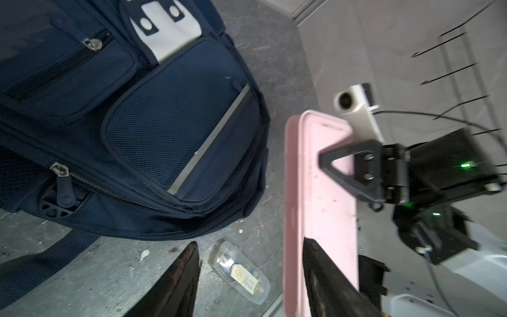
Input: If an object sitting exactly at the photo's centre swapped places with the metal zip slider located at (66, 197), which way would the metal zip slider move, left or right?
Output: Right.
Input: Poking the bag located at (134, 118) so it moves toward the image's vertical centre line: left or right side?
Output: Left.
